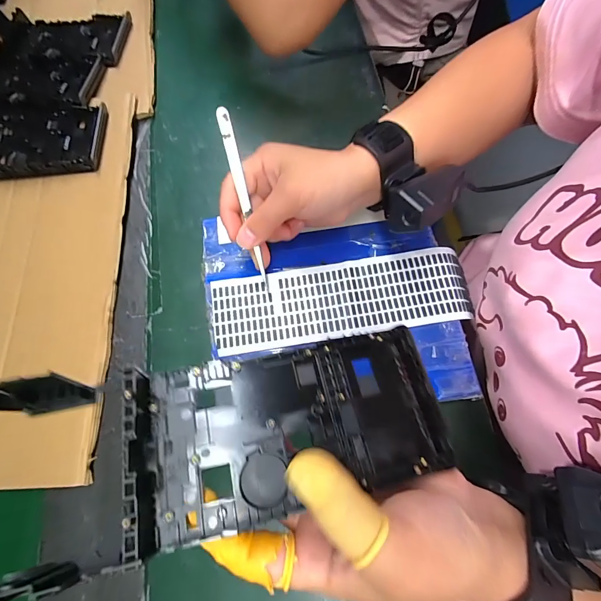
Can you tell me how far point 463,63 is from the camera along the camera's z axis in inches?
11.01

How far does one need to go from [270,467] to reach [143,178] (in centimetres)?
31.1

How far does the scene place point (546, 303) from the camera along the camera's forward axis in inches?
7.90

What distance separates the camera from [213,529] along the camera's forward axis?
140 mm

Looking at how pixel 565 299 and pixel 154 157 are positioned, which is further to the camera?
pixel 154 157

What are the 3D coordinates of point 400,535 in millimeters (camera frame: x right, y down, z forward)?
(36, 85, 120)

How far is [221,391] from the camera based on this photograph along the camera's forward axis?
0.547ft

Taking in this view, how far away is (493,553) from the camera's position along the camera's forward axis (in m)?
0.134

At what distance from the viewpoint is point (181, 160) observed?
0.347 metres

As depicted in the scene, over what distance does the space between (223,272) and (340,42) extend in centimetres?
31.9

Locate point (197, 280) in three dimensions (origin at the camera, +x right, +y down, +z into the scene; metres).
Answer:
(-0.094, -0.018, 0.301)

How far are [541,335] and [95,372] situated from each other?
0.319 meters

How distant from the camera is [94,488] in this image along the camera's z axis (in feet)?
0.808

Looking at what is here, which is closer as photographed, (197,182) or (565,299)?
(565,299)

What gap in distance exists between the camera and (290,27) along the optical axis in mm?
293

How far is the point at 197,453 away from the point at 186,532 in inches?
1.19

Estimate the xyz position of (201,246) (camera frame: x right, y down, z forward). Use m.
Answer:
(-0.094, -0.051, 0.314)

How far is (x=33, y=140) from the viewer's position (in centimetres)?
34.1

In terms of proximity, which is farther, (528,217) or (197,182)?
(197,182)

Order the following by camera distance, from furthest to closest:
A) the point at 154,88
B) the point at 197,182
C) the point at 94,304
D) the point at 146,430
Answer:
1. the point at 154,88
2. the point at 197,182
3. the point at 94,304
4. the point at 146,430

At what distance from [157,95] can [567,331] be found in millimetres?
438

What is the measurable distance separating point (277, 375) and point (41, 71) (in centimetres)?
46.2

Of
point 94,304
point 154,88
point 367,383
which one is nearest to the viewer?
point 367,383
